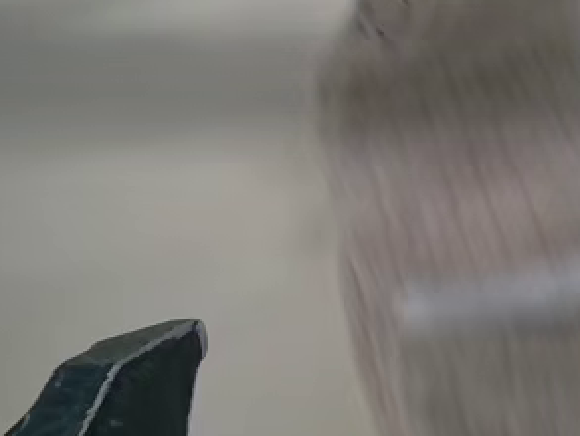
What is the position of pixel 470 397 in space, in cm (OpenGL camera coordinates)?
(4.9, -4.8, -20.6)

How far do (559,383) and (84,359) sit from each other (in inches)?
6.29

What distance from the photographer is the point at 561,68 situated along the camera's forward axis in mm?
280

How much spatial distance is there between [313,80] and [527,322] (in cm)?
11.6

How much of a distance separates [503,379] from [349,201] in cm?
7.6

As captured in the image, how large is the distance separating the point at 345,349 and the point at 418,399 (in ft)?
0.08

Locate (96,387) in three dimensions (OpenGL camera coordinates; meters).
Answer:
(-0.017, -0.015, -0.073)

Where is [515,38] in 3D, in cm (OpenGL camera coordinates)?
(8.2, 6.5, -28.1)

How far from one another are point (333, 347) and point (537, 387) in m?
0.06

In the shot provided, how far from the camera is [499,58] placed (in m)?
0.28

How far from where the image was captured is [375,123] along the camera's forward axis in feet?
0.88

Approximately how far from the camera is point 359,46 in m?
0.28

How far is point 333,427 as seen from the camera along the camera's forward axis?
8.04 inches

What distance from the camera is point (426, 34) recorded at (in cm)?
27.2

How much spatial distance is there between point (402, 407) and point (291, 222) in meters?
0.07

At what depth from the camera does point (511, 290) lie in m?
0.23

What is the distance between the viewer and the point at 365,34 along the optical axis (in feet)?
0.92

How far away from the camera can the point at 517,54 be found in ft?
0.93
